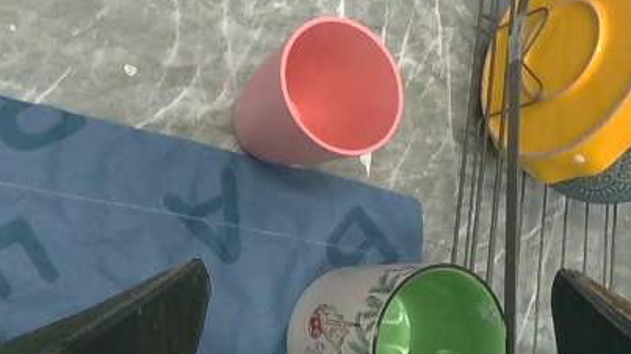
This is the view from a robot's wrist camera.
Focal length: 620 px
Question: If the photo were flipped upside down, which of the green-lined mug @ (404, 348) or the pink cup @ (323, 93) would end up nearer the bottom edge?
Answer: The pink cup

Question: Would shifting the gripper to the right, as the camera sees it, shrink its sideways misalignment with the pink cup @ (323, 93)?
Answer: No

